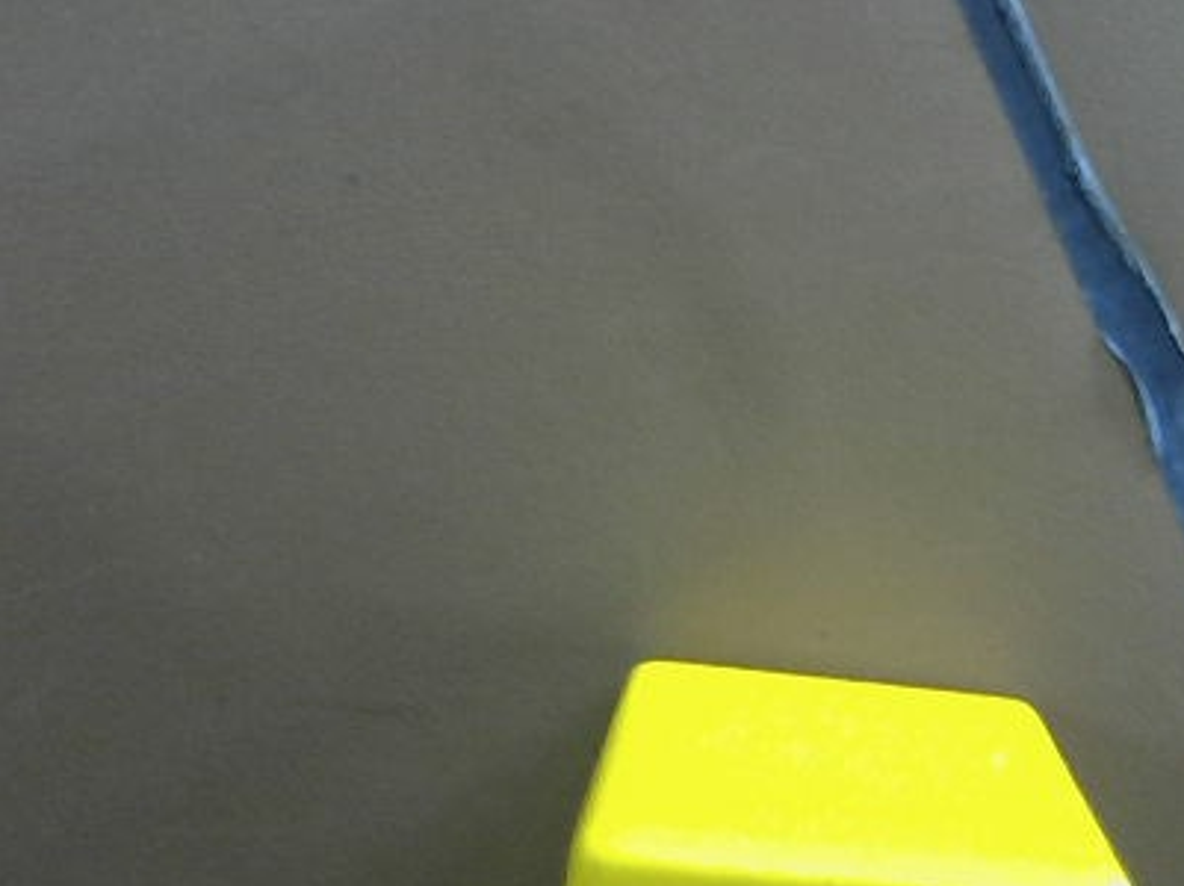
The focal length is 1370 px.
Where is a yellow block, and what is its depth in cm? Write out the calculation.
Location: (769, 807)
Endpoints: (589, 801), (1085, 801)
Apparent span = 1085 - 589 = 496 px
True span ≈ 5.1 cm
Distance = focal length × true span / apparent span = 1370 × 5.1 / 496 = 14.1 cm
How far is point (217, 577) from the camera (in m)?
0.167
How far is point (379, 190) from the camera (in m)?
0.168
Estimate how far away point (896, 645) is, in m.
0.169
